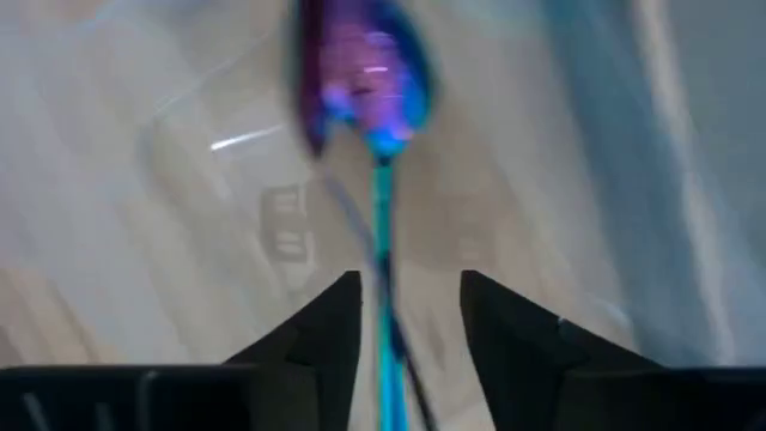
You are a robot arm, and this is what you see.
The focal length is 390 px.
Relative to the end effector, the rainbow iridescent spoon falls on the left.
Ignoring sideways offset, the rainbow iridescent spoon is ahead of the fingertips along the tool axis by 3.9 centimetres.
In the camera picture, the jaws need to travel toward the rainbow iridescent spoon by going up.
